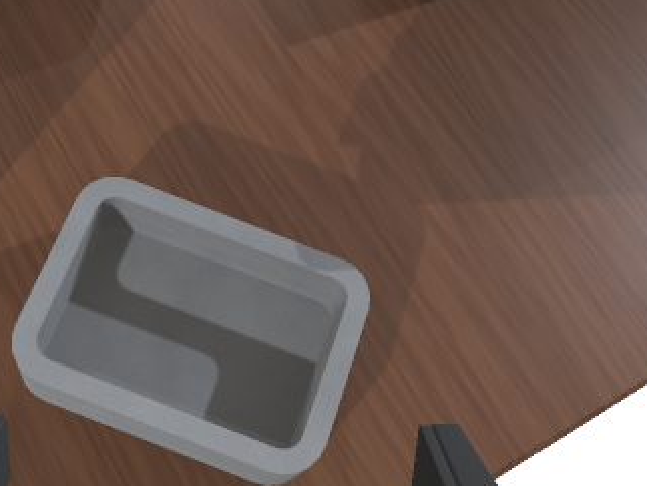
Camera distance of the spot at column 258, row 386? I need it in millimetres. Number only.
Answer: 253
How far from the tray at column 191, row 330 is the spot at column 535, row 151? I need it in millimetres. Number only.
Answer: 140
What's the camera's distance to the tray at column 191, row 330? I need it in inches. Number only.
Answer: 10
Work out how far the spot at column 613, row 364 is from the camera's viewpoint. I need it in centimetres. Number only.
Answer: 29
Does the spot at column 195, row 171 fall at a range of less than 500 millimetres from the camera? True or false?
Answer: true
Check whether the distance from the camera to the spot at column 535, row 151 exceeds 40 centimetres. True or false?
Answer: false
